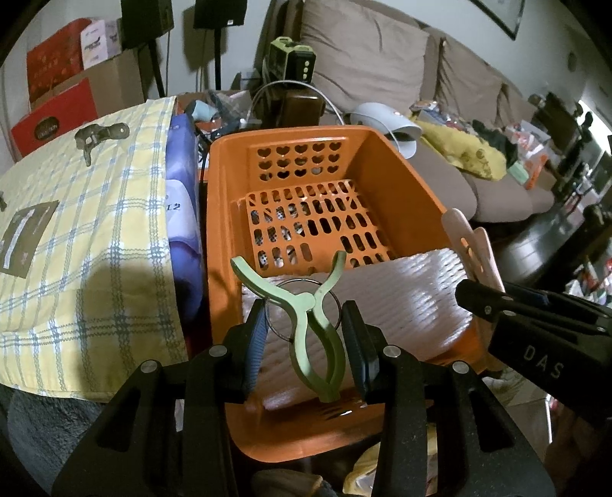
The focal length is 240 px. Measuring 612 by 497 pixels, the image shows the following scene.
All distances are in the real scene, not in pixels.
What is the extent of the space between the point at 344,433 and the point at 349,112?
0.785 meters

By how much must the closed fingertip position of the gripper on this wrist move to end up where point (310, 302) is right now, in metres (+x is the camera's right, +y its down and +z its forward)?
(0.003, -0.007, -0.019)

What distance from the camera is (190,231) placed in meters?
0.168

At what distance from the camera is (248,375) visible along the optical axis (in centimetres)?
7.2

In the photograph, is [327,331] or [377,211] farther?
[377,211]

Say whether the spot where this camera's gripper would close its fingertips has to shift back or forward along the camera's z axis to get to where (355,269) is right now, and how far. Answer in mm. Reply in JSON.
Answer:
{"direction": "forward", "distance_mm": 58}

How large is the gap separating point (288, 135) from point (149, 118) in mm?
188

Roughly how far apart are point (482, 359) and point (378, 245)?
18.2cm

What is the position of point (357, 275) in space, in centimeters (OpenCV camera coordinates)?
(4.2, 2.4, 18.5)

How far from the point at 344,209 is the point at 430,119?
653 millimetres

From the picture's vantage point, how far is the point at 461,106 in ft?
2.533

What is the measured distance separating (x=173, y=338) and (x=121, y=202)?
10.8 centimetres

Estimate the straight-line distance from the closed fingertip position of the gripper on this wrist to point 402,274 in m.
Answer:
0.100

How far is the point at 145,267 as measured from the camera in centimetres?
11.8

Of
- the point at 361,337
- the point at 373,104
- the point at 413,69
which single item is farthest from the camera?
the point at 413,69

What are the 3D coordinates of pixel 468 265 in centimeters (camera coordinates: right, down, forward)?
(11.0, 1.3, 13.0)

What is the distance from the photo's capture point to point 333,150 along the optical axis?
1.044 ft

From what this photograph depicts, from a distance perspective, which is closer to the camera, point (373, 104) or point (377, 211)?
point (377, 211)

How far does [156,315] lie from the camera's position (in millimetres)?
109

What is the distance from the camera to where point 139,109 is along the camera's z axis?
0.779 feet

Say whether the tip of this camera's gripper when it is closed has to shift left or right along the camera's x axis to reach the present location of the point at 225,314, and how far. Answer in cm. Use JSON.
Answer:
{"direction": "left", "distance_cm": 5.0}

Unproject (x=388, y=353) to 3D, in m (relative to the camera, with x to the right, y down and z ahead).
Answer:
(0.030, 0.038, 0.074)

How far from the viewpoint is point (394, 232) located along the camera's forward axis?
27.8 centimetres

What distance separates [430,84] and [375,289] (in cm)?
107.3

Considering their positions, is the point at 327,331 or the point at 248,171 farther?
the point at 248,171

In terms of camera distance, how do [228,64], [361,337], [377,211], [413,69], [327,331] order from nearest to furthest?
1. [361,337]
2. [327,331]
3. [377,211]
4. [413,69]
5. [228,64]

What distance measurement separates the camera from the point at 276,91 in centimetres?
35.2
